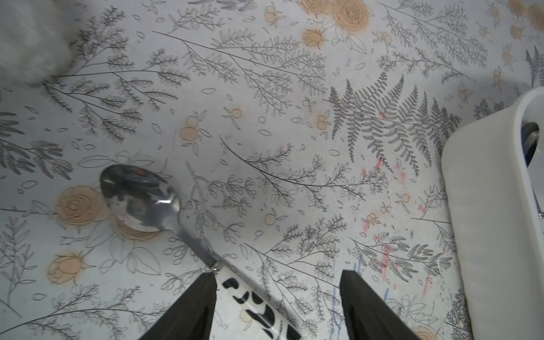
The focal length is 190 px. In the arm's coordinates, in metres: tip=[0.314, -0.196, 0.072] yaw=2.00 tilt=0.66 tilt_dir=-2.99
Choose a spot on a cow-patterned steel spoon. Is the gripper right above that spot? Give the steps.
Cow-patterned steel spoon: at (153, 206)
Spot straight below the gripper: (259, 250)
Error right in the picture ≈ -0.074 m
Error up in the picture ≈ 0.033 m
Picture right, in the arm's axes = (cos(yaw), sin(yaw)) = (cos(2.00), sin(2.00)) = (-0.416, 0.909)
Picture up, in the arm's axes = (-sin(yaw), cos(yaw)) = (-0.909, -0.416)
Move = error right × picture right + error up × picture up = -0.074 × (-0.416, 0.909) + 0.033 × (-0.909, -0.416) = (0.001, -0.081) m
New position = tip + move = (0.314, -0.196) + (0.001, -0.081) = (0.315, -0.277) m
Distance to move = √(0.001² + (-0.081)²) = 0.081 m
Lined up (within 0.02 m)? 0.081 ≥ 0.02, so no
